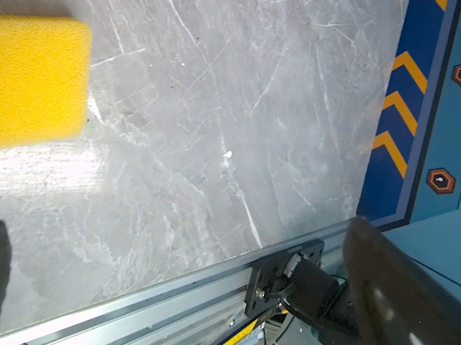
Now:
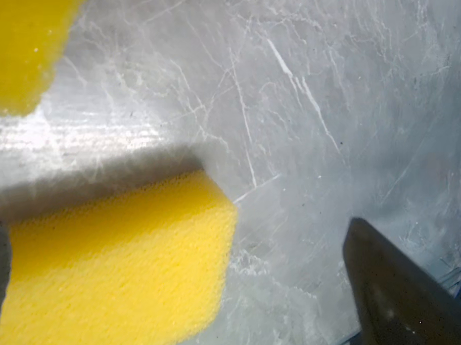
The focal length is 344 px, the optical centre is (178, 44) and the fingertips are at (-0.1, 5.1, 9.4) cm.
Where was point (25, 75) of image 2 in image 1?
out of view
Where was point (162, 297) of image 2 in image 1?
[33, 86]
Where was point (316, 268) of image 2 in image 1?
[197, 161]
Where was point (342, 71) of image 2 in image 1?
out of view
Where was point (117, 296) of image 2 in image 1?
out of view
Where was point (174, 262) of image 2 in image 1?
[41, 55]
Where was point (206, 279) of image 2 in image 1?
[71, 85]
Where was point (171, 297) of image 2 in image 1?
[41, 89]
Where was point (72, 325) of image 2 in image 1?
out of view
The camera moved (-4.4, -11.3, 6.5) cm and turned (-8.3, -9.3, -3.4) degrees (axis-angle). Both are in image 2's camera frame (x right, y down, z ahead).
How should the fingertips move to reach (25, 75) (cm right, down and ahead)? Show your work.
Same point in image 1: out of view, so can't triangulate
Depth by eye ≈ 9.7 cm
Right of the camera = (x - centre x) × depth / focal length = (25 - 178) × 9.7 / 344 = -4.3 cm
Down from the camera = (y - centre y) × depth / focal length = (75 - 44) × 9.7 / 344 = 0.9 cm
From the fingertips = (right, down, depth) - fingertips = (-4.3, 0.9, 9.7) - (-0.1, 5.1, 9.4) = (-4.2, -4.2, 0.3) cm
Between the fingers? no
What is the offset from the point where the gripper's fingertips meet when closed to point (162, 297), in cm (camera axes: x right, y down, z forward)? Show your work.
Same point in image 1: (33, 86)
Lens distortion: small
With the camera's turn undone = (33, 86) rotated by (8.3, 9.3, 3.4) degrees = (95, 28)
Shift in y = 28 - 297 = -269 px
Pixels from centre = 28 - 44 = -16 px
Depth = (focal length × move down - pixels from centre × move ahead) / shift = (344 × (-11.3) - (-16) × 6.5) / (-269) = (-3887.2 - (-104)) / (-269) = -3783.2 / (-269) = 14.1 cm
Right of the camera ≈ -0.6 cm
Down from the camera ≈ 9.7 cm
From the fingertips = (right, down, depth) - fingertips = (-0.6, 9.7, 14.1) - (-0.1, 5.1, 9.4) = (-0.5, 4.6, 4.7) cm
Between the fingers? no
